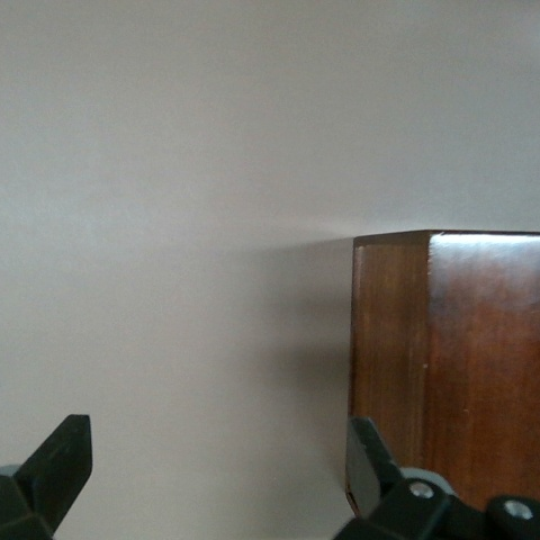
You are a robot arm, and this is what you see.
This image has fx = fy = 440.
Q1. What is the depth gap between the gripper fingertips and the block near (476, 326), along the approach direction only?
A1. Depth-wise, along the approach, the block lies in front of the fingers by 20.0 cm.

Q2. Could you work out how far sideways the hand must move to line up with the block?
A2. Measured left/right from the fingertips, the block sits 20.2 cm right.

